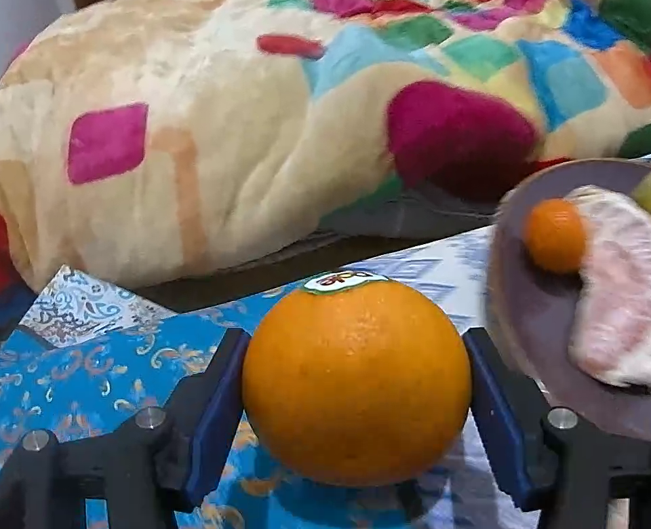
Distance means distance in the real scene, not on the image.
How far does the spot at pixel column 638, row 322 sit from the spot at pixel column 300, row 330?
Approx. 0.132 metres
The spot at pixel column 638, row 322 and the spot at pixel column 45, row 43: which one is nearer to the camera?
The spot at pixel column 638, row 322
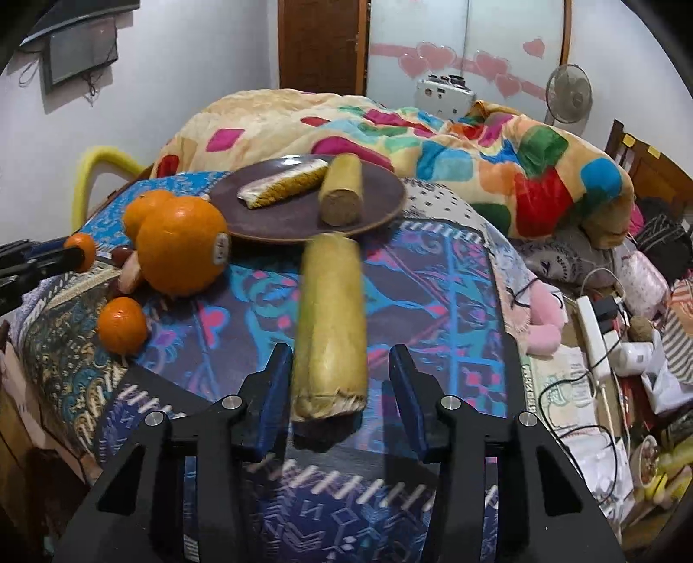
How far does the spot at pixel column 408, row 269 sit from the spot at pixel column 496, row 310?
Approx. 0.071 metres
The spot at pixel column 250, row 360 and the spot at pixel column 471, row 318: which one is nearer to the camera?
The spot at pixel column 250, row 360
